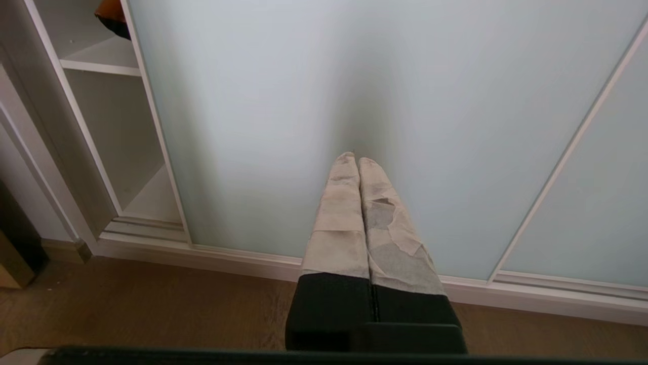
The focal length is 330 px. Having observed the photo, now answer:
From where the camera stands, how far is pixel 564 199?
711 mm

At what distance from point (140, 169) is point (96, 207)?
0.194 meters

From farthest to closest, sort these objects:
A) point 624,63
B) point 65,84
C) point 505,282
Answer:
point 505,282 → point 65,84 → point 624,63

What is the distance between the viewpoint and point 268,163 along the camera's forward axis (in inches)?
28.35

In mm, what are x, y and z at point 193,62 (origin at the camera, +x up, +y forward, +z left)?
(226, 596, 244)

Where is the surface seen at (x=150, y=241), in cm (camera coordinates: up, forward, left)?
(-16.1, 94.3, 51.0)

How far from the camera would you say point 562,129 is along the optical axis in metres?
0.605

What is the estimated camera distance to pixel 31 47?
26.39 inches

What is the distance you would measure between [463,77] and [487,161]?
193 millimetres

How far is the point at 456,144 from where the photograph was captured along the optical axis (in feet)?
2.112

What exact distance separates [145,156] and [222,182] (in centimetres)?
49.0

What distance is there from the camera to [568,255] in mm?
821

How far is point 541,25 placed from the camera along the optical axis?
1.639ft

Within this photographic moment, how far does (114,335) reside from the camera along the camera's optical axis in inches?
31.01

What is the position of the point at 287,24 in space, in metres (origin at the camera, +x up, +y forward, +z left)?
(0.267, 0.538, 0.065)

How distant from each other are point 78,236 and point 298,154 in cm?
72.0

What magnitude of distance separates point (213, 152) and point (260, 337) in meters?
0.467

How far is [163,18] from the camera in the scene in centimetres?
55.4

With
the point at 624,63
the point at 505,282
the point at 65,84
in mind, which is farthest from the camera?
the point at 505,282

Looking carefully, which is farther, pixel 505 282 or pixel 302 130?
pixel 505 282

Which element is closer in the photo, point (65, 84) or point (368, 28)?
point (368, 28)

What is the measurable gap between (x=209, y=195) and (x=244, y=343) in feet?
1.207

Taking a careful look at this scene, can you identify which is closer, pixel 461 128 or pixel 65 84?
pixel 461 128
